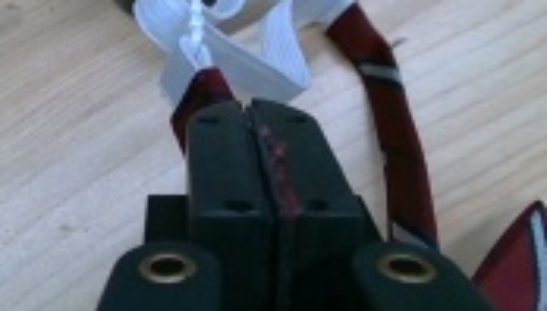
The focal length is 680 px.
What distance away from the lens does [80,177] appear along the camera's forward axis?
19.5cm

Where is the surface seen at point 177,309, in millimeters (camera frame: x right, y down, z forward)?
(-9, 15, 66)

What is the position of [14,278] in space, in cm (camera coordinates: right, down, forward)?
(-7.1, 3.4, 18.1)

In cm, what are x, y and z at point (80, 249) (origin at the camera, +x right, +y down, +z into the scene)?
(-5.4, 2.6, 18.6)

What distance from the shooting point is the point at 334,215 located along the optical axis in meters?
0.083

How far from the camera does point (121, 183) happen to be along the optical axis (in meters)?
0.195

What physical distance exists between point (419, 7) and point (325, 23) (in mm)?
32

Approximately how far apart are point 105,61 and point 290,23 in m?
0.060

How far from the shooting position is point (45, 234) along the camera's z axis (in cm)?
18.7

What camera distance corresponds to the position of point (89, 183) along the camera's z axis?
19.4 cm

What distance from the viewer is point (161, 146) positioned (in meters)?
0.201

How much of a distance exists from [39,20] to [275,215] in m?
0.160

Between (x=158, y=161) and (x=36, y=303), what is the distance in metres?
0.052

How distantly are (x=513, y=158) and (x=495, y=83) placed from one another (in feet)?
0.083

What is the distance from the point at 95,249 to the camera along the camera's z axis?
18.7 centimetres

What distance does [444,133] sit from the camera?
21.2 cm

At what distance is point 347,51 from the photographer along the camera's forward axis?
220 mm

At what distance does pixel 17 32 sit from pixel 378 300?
0.585ft
